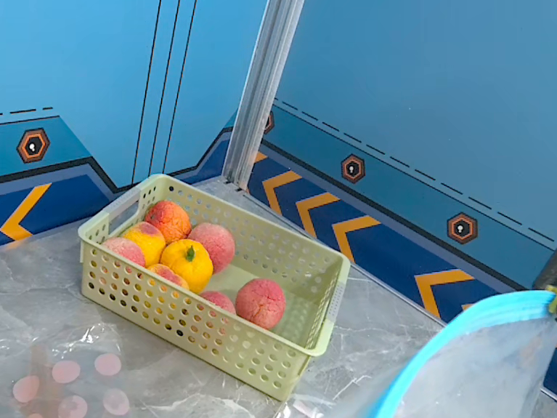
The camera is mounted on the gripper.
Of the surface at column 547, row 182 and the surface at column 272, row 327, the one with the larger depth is the surface at column 547, row 182.
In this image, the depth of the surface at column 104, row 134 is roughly sixty-nine centimetres.
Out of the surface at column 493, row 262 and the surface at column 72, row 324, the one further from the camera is the surface at column 493, row 262.
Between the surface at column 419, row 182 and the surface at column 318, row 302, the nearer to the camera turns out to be the surface at column 318, row 302.
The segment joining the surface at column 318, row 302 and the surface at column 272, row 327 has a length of nine centimetres.
